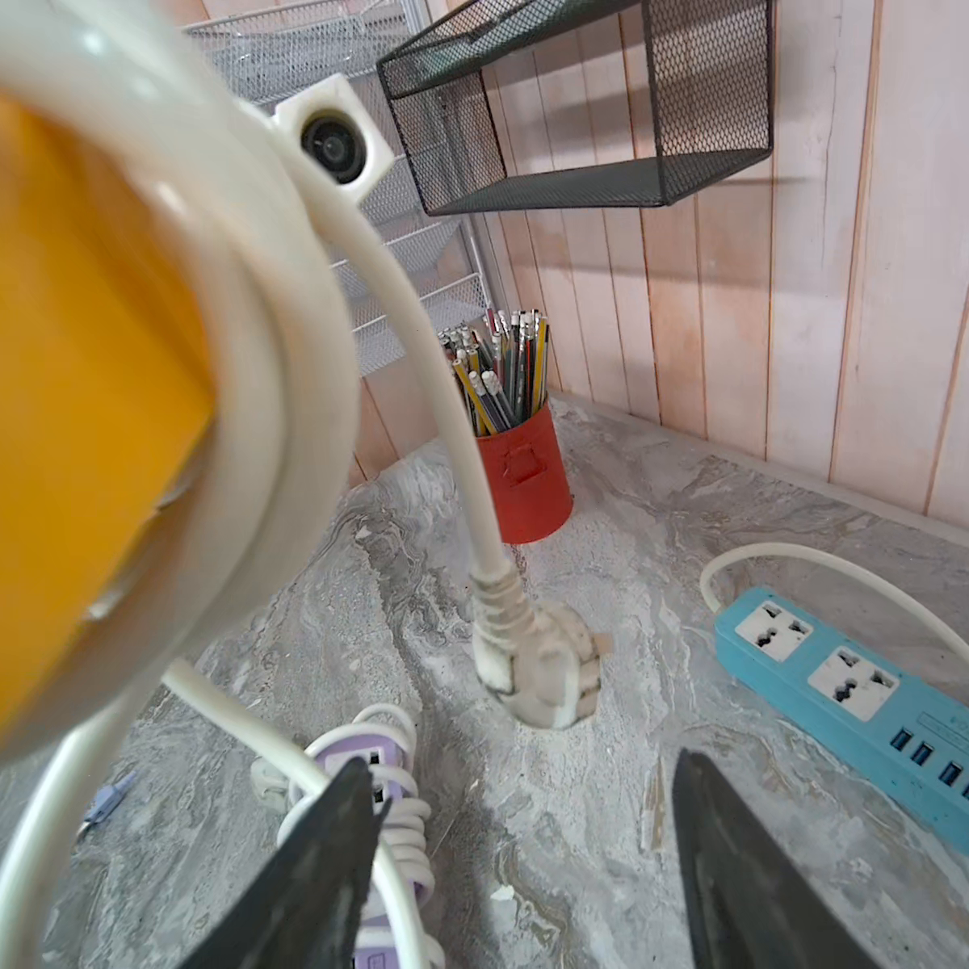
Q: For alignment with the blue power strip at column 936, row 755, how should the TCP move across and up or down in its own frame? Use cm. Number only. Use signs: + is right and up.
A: +20.0, -14.6
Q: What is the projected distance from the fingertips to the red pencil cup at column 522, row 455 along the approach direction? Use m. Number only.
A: 0.373
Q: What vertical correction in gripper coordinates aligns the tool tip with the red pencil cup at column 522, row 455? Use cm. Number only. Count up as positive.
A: -10.8
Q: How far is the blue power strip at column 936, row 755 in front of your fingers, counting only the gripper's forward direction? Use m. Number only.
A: 0.122
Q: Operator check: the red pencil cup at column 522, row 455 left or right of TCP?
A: left
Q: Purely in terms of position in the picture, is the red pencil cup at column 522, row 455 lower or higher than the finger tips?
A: higher
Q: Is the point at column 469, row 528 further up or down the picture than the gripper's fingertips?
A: up
